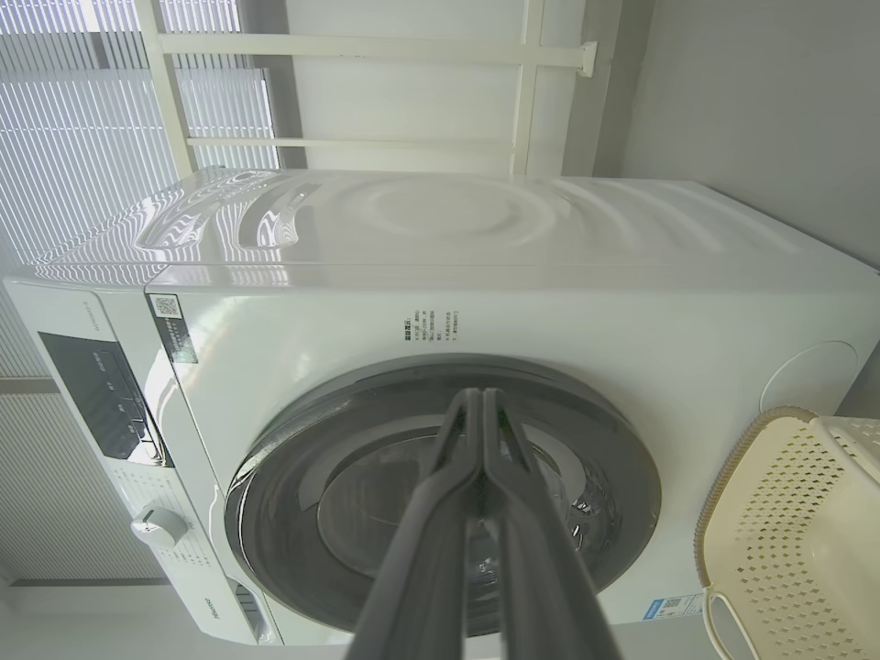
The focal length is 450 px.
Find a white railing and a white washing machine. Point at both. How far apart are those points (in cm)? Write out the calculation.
White railing: pixel (525, 53), depth: about 109.2 cm
White washing machine: pixel (269, 324), depth: about 37.2 cm
Gap in the image plane: about 79.4 cm
Depth gap = 109.2 - 37.2 = 72.0 cm
Distance = sqrt(gap in the image plane^2 + depth gap^2) = sqrt(79.4^2 + 72.0^2) = 107.2 cm
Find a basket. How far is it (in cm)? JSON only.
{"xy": [871, 553], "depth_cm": 48.3}
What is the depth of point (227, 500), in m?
0.437
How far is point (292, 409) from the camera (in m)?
0.409
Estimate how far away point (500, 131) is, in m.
1.235
